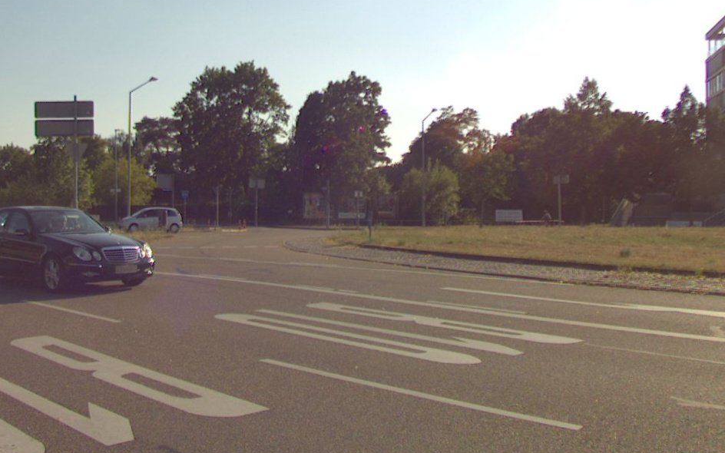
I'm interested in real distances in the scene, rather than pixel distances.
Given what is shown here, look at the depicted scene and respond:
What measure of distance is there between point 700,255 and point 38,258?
1511cm

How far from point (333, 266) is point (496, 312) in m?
8.14

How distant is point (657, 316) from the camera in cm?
1052

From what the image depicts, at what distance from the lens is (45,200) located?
179ft

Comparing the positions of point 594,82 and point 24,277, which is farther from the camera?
point 594,82

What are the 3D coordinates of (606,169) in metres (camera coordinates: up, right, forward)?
(4.78, 20.19, 68.36)

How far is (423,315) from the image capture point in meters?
10.4

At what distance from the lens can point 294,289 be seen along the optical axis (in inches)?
523

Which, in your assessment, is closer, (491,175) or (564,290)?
(564,290)

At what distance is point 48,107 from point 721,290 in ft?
67.5

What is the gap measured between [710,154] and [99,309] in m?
68.0

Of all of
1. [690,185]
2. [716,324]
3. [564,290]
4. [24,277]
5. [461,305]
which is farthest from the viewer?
[690,185]

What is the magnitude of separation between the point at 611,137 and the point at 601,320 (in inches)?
2467

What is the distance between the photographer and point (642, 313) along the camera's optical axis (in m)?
10.8

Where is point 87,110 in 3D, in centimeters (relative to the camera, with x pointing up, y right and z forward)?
(384, -940, 2502)

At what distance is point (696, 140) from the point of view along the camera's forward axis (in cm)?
7210

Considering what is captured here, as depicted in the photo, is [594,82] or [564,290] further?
[594,82]

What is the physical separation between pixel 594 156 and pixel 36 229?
5940 cm

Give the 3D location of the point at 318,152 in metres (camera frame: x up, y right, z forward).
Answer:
(7.46, -4.72, 79.44)

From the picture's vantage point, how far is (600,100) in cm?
7191

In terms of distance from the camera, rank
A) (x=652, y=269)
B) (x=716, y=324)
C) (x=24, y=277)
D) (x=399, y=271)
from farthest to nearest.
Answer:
(x=399, y=271)
(x=652, y=269)
(x=24, y=277)
(x=716, y=324)

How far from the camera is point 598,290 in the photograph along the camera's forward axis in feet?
44.4

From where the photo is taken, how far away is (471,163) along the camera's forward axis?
71.3 metres
